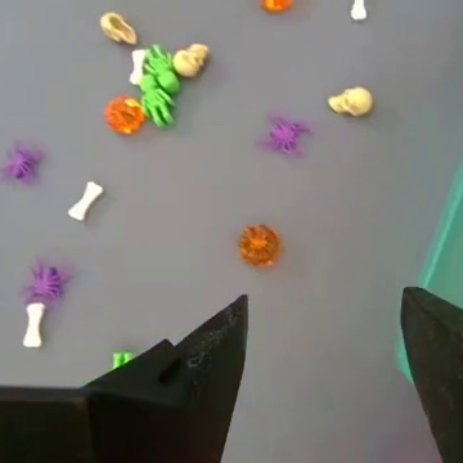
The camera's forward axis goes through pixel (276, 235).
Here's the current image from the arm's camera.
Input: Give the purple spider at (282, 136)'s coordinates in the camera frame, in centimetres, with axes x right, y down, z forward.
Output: (0.4, -6.0, 25.4)
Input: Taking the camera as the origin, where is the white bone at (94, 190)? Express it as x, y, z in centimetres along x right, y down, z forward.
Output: (-11.3, -2.8, 25.8)
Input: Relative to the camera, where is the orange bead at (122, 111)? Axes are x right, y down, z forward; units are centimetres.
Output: (-9.9, -8.0, 26.6)
